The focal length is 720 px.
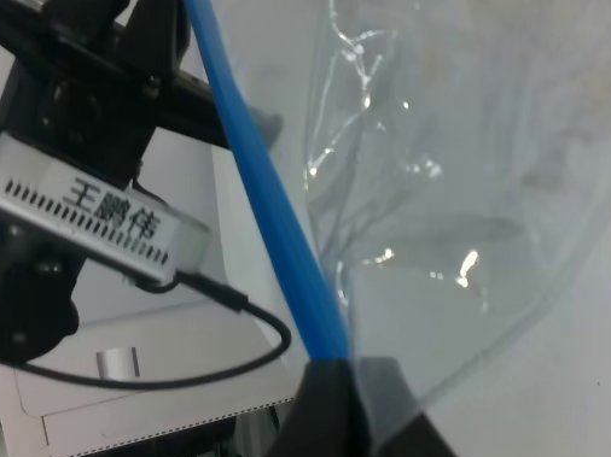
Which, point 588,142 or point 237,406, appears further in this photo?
point 237,406

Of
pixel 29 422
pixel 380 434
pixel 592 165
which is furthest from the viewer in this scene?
pixel 29 422

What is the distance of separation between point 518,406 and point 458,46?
0.161 metres

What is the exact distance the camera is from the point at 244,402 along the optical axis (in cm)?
126.2

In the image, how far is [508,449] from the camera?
0.331 meters

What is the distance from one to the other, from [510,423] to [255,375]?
0.947 meters

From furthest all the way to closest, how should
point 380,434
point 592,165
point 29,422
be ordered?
point 29,422 → point 592,165 → point 380,434

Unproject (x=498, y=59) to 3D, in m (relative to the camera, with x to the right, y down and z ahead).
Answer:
(0.080, -0.070, 0.301)

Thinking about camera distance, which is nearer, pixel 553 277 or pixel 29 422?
pixel 553 277

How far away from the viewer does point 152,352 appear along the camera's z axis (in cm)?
115.9

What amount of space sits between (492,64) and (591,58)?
0.182ft

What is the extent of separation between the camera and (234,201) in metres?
0.733

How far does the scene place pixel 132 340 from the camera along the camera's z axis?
44.70 inches

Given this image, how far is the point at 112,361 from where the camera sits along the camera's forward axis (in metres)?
1.142

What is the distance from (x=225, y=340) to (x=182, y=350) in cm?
6.8

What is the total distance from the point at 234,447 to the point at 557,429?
9.144ft

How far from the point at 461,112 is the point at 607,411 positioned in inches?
5.46

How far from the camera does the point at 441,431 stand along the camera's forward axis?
1.280 ft

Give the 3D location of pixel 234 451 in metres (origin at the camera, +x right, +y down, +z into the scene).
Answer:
(-0.282, 0.893, 2.935)

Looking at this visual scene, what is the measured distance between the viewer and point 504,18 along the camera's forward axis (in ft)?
0.966

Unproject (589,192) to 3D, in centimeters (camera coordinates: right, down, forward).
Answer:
(10.3, -1.3, 26.1)

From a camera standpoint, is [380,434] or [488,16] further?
[488,16]

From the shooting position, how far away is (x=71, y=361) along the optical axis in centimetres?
112.5
